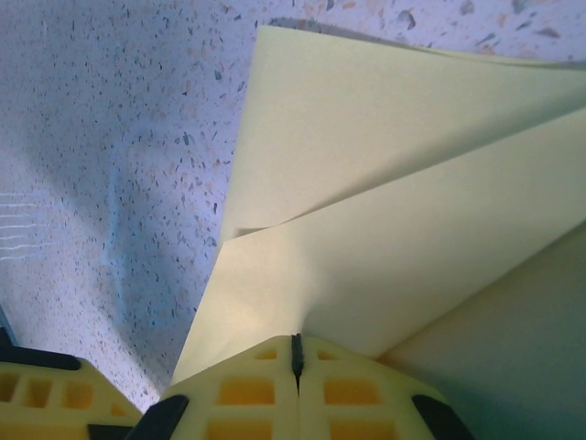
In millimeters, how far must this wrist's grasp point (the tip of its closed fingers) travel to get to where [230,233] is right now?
44

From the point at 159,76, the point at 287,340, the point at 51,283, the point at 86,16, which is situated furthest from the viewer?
the point at 51,283

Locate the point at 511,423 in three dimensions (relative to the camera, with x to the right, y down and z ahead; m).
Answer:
(0.038, 0.035, 0.062)

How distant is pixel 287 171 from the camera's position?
0.094 meters

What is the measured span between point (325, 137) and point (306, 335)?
0.050m

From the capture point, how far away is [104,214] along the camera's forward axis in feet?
0.609

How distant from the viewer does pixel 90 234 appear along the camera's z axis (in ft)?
0.664

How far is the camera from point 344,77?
80mm

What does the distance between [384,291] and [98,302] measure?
7.22 inches

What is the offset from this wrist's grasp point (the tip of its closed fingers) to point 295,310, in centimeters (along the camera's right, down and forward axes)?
(-0.1, -1.2, 0.2)

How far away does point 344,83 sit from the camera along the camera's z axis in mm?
80

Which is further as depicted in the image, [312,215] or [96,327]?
[96,327]

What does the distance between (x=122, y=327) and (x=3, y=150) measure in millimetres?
302

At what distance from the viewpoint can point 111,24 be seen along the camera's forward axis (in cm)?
16.6

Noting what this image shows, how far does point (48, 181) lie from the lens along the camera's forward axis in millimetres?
255

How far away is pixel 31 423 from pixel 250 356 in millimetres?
83

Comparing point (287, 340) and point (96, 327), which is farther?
point (96, 327)

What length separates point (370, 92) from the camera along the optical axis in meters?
0.075

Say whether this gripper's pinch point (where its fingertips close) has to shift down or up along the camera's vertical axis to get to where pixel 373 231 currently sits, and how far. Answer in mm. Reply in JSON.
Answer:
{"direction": "up", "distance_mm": 33}

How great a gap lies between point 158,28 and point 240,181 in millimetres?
77

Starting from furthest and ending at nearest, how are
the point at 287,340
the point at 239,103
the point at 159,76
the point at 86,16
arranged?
the point at 86,16, the point at 159,76, the point at 239,103, the point at 287,340

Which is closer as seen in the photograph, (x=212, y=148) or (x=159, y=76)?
(x=212, y=148)

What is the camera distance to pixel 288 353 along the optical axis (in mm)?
80

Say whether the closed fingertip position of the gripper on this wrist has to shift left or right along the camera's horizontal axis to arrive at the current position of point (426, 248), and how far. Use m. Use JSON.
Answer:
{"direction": "right", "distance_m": 0.024}

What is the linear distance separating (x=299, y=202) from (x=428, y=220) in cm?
3.4

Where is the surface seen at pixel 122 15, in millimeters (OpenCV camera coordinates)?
(-76, -92, 157)

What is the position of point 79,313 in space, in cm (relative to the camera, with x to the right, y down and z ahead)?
(-13.7, 5.7, 22.6)
